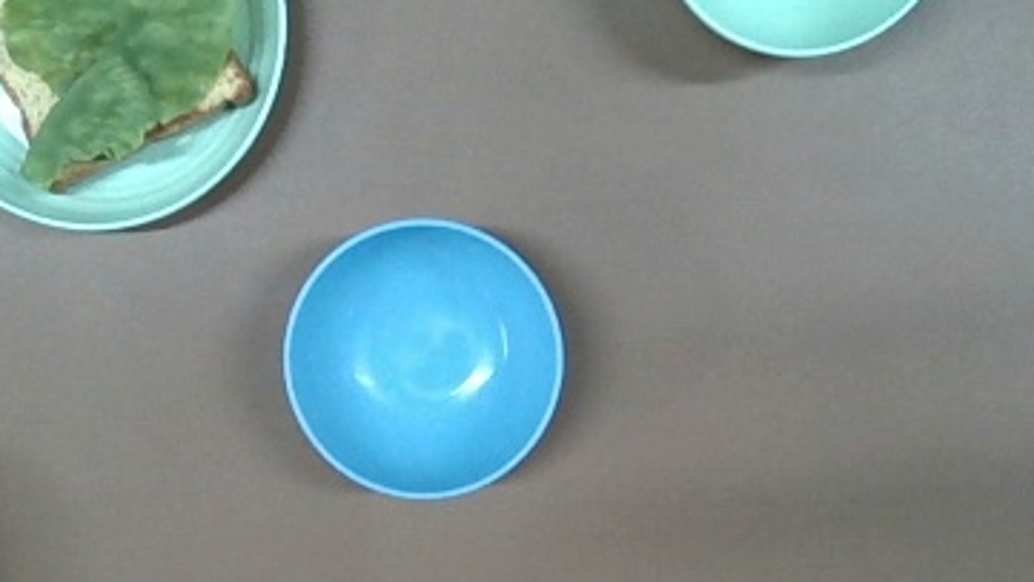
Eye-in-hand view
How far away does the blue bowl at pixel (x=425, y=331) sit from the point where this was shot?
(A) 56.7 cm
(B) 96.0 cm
A

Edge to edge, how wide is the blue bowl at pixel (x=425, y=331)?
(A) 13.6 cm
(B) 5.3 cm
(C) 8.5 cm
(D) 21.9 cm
A

